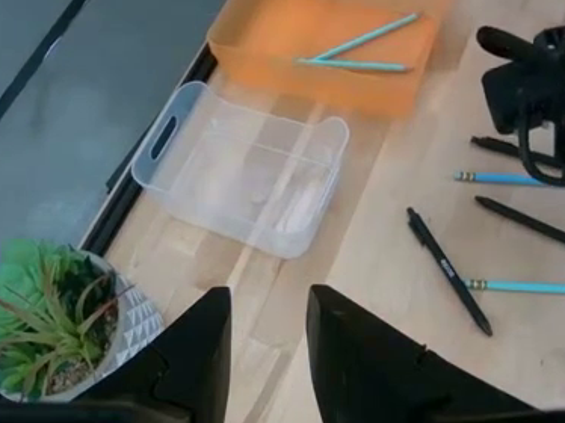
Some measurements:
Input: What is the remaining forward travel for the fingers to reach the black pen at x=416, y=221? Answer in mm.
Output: roughly 376 millimeters
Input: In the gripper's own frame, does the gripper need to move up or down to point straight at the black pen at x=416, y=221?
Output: down
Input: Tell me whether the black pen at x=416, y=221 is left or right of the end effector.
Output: right
